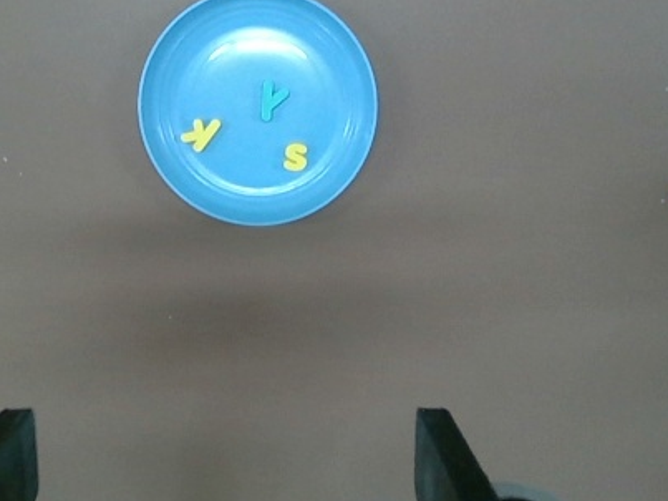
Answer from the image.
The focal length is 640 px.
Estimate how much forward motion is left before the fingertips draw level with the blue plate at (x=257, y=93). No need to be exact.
The blue plate at (x=257, y=93) is 16in ahead.

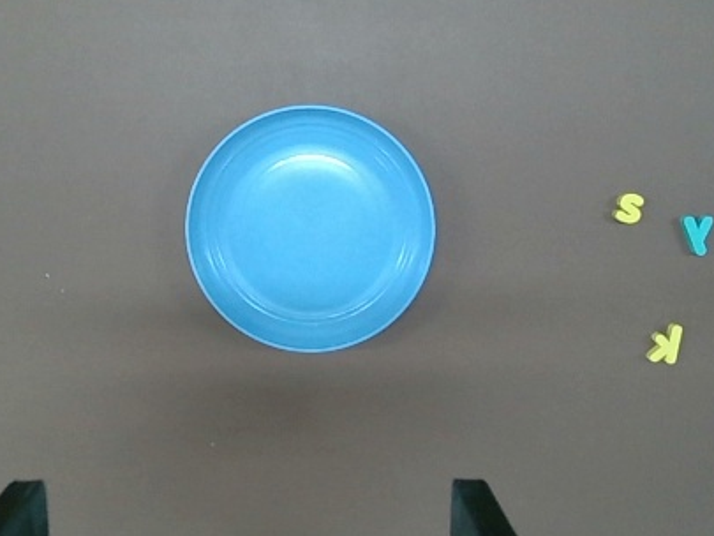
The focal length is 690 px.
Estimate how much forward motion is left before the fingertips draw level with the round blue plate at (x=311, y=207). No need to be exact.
The round blue plate at (x=311, y=207) is 16in ahead.

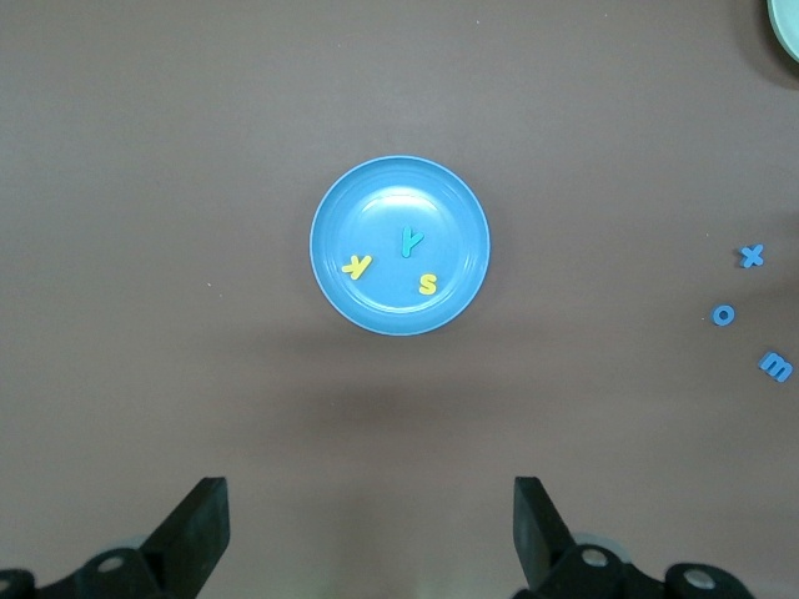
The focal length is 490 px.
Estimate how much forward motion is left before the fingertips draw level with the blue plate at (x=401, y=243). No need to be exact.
The blue plate at (x=401, y=243) is 16in ahead.

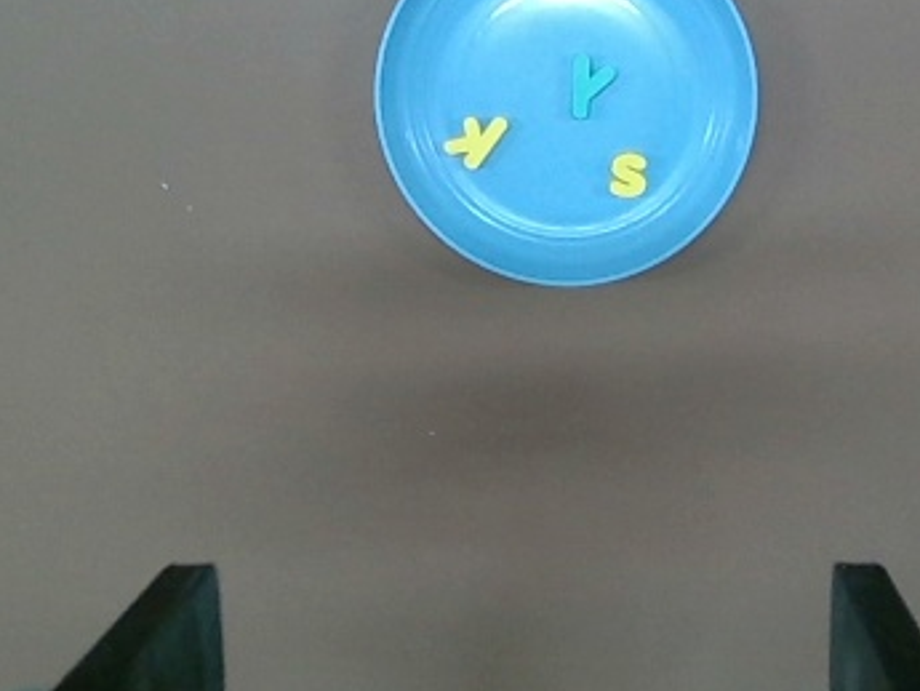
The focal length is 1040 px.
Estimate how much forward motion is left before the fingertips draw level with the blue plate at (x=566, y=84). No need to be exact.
The blue plate at (x=566, y=84) is 16in ahead.

